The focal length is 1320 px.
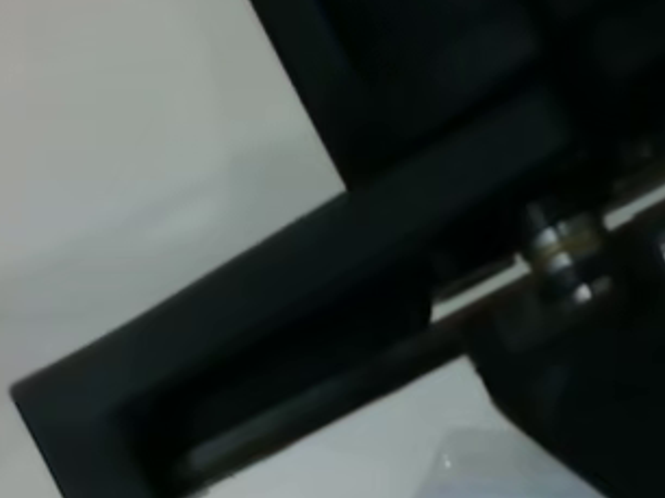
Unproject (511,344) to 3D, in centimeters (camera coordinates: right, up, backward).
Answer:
(1.7, -0.9, -12.7)

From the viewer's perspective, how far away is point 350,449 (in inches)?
13.45

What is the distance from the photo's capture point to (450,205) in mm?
122

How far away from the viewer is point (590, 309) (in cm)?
12.5

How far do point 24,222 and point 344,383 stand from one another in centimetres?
29.8

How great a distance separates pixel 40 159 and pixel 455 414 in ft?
0.566

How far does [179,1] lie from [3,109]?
68mm

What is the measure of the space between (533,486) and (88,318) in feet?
0.478

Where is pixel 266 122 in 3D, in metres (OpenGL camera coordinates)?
(-0.020, 0.039, -0.413)

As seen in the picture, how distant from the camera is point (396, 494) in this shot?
0.331m

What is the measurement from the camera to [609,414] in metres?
0.125

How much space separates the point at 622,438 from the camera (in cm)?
12.4

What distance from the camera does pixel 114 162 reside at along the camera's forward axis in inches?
16.68

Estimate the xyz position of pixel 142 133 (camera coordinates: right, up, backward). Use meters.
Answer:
(-0.059, 0.036, -0.427)

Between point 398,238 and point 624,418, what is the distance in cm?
2.8

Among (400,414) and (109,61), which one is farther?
(109,61)

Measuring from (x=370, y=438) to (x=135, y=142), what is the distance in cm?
13.7

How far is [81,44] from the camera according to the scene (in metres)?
0.457

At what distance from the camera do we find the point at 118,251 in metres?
0.404
